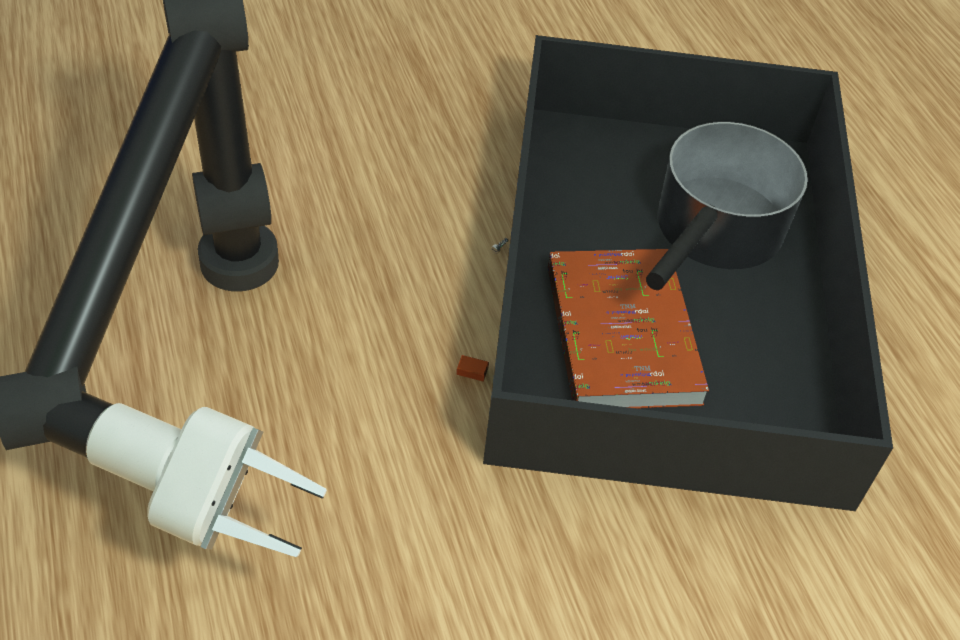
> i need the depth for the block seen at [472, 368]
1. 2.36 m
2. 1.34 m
2.
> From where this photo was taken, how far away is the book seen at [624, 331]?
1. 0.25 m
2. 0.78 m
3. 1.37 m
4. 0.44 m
3.
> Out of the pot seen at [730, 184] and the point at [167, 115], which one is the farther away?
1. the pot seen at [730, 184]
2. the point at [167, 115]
1.
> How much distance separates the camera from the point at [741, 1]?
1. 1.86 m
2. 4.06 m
1.
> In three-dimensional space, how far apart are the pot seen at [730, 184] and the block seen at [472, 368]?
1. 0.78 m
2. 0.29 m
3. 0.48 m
3.
